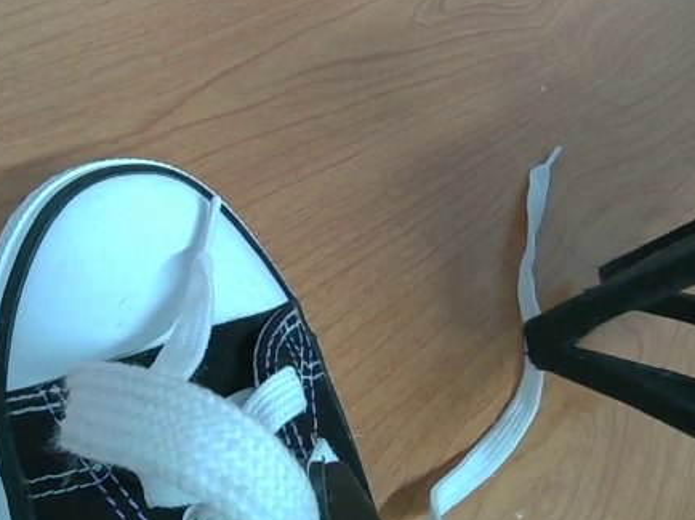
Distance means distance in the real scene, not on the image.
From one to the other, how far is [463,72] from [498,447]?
186 mm

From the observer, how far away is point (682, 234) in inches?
10.20

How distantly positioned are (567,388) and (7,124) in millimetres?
228

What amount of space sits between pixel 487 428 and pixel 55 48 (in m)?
0.202

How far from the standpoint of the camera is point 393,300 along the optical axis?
233 mm

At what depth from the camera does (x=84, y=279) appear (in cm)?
13.9

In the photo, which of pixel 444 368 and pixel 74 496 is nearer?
pixel 74 496

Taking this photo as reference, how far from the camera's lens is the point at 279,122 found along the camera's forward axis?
244mm

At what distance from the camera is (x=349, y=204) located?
0.244 metres

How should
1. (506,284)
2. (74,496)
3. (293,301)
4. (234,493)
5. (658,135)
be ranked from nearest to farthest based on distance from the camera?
(234,493) < (74,496) < (293,301) < (506,284) < (658,135)

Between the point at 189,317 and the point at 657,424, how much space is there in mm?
223

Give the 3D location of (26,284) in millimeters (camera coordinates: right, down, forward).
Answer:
(-73, 5, 136)

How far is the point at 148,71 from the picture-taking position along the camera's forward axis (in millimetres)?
224

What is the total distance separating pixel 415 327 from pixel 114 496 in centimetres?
13.1

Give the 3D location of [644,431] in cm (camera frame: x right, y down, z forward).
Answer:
(12.5, 7.2, 26.9)

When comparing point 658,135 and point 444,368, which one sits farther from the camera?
point 658,135

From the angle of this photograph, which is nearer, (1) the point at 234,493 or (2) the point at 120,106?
(1) the point at 234,493

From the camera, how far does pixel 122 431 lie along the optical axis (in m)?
0.077

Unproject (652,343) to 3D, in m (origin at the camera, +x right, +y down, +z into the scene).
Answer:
(0.141, 0.039, 0.299)

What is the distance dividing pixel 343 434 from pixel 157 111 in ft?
0.430

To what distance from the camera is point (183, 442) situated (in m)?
0.075

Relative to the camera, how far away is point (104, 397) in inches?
3.20

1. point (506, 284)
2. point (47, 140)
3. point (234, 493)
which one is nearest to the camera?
point (234, 493)
